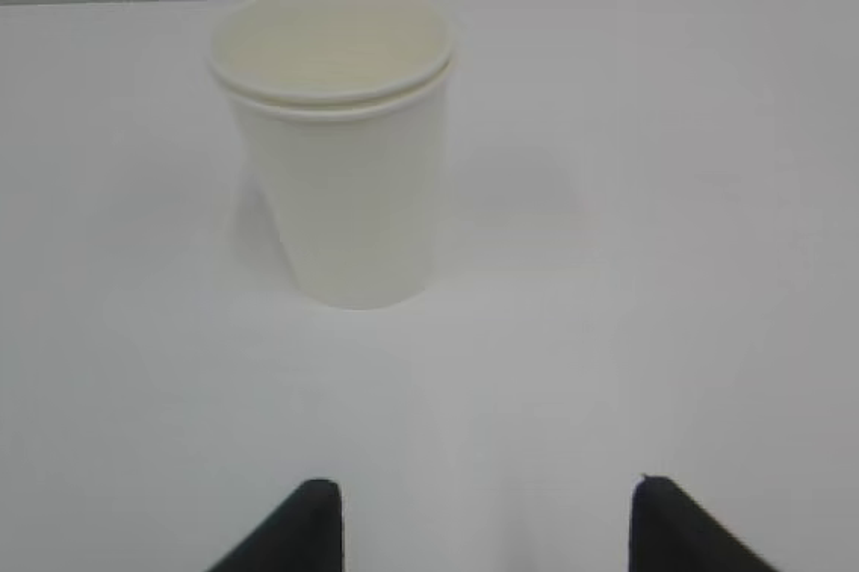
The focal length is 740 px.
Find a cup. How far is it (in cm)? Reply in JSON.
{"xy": [347, 223], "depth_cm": 23.1}
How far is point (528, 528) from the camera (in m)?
0.20
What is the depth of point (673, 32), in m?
0.42
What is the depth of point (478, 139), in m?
0.34
